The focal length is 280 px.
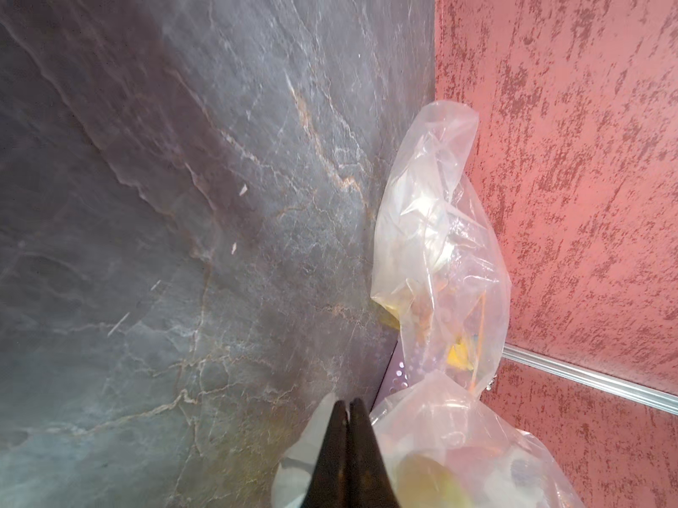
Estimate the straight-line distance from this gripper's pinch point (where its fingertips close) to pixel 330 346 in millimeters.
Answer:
188

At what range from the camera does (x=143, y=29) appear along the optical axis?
0.10m

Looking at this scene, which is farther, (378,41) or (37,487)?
(378,41)

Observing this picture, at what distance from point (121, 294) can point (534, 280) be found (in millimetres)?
758

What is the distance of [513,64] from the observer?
0.38 metres

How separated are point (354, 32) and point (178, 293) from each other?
20.6 cm

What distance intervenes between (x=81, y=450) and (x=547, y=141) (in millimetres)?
573

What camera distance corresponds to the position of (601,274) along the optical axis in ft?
1.79

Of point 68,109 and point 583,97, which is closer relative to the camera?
point 68,109

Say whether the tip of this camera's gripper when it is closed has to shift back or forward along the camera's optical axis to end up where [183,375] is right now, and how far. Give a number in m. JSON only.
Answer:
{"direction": "forward", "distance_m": 0.048}

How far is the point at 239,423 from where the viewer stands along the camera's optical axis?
18.6 centimetres

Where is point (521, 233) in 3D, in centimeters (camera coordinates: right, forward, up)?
(37.4, 56.8, 3.8)

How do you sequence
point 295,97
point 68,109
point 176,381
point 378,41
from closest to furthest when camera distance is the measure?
1. point 68,109
2. point 176,381
3. point 295,97
4. point 378,41

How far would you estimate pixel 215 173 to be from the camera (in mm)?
136

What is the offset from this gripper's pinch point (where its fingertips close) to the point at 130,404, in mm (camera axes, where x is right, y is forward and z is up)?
(-91, 28, -9)

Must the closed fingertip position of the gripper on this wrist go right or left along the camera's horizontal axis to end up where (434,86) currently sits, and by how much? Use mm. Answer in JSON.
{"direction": "right", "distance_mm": 136}

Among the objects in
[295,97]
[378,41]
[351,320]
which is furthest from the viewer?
[351,320]

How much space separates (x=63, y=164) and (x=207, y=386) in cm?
11.5

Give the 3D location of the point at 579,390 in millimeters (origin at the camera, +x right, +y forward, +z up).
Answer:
(710, 816, -377)

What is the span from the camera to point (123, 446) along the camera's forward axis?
4.91 inches

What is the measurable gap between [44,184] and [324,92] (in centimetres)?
15.6

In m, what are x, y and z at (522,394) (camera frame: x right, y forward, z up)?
(0.560, 0.848, -0.399)

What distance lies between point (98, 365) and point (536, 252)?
695 mm

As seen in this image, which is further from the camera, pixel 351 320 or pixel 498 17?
pixel 498 17

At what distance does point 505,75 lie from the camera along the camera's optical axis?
1.294ft

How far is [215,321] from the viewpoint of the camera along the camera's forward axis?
0.15m

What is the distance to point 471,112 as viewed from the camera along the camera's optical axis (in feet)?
1.15
